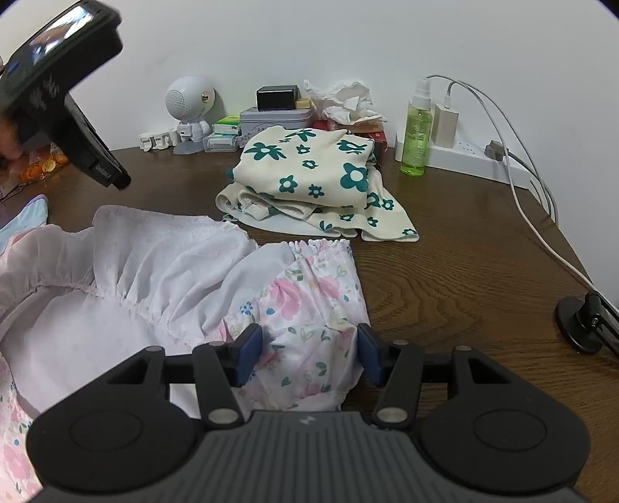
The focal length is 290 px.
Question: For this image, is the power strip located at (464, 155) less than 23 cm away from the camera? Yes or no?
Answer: No

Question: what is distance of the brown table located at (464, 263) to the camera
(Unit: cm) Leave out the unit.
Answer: 21.6

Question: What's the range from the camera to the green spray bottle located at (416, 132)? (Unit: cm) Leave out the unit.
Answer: 31.4

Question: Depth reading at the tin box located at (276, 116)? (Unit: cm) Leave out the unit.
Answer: 36.5

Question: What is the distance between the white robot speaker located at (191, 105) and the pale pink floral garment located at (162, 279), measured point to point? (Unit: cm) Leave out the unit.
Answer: 33.6

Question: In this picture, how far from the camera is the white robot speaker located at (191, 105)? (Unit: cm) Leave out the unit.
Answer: 37.7

